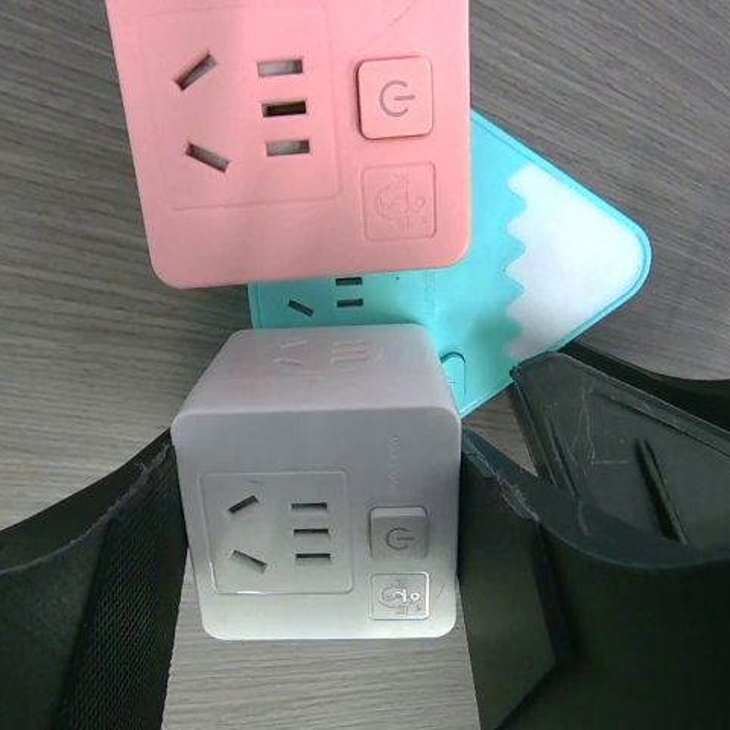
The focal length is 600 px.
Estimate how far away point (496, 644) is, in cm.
10.6
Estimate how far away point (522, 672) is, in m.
0.092
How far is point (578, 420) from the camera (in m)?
0.158
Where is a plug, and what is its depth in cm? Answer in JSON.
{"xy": [317, 437], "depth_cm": 11.9}
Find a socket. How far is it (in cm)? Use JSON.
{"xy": [297, 128], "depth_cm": 11.9}
